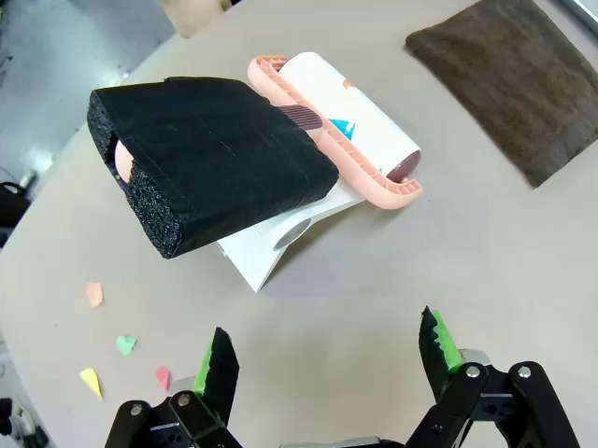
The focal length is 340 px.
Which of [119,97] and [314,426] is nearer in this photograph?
[119,97]

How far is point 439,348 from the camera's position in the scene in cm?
10.7

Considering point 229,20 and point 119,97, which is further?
point 229,20

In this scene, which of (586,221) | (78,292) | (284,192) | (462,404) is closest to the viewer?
(462,404)

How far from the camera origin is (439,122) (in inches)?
9.45

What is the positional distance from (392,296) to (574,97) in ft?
0.811

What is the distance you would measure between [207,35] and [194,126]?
0.760 feet

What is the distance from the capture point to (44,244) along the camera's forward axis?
285mm

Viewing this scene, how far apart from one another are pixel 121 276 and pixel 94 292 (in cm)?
3.7

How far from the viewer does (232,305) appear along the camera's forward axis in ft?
0.815

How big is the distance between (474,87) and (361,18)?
121 mm

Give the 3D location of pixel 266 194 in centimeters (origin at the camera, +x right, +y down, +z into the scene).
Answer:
(-1.4, -1.7, 11.9)

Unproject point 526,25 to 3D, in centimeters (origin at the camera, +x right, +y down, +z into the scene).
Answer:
(21.5, -21.1, 22.9)

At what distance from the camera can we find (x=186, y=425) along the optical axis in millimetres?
81

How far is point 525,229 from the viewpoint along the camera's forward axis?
0.729ft

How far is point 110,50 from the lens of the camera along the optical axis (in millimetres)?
973

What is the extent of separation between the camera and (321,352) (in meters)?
0.236
